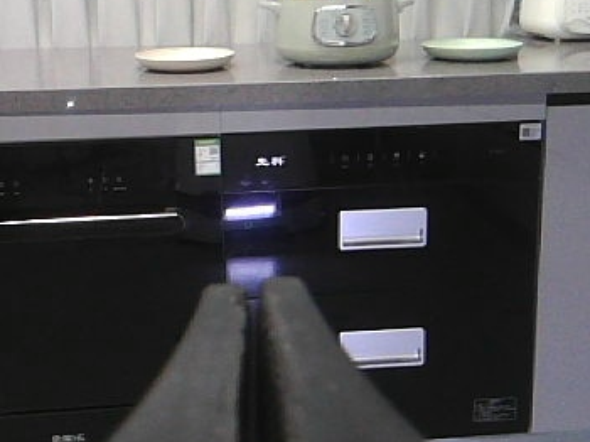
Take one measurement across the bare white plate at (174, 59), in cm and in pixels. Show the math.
True size ≈ 17.0 cm
Opposite edges: (139, 59), (230, 59)
Size in the image = 230 − 139 = 91 px
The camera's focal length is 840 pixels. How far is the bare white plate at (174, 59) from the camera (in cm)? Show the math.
Distance = focal length × true size / size in the image = 840 × 17.0 / 91 = 156.9 cm
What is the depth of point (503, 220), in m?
1.53
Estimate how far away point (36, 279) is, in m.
1.47
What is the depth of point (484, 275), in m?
1.55
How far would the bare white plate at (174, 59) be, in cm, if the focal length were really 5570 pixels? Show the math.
Distance = focal length × true size / size in the image = 5570 × 17.0 / 91 = 1040.5 cm
